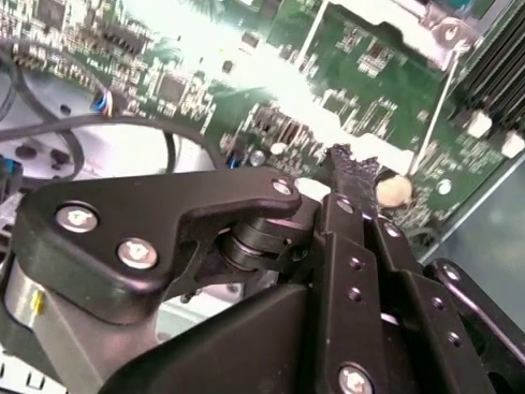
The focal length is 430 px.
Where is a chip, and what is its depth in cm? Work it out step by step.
Location: (49, 12)
Endpoints: (36, 7), (64, 16)
Size in pixels = √((64 - 36)² + (16 - 7)²) = 29 px
True size ≈ 1.2 cm
Distance from the camera = focal length × true size / size in pixels = 430 × 1.2 / 29 = 17.8 cm
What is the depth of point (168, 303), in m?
0.17
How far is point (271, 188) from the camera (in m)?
0.12
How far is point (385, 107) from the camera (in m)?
0.20
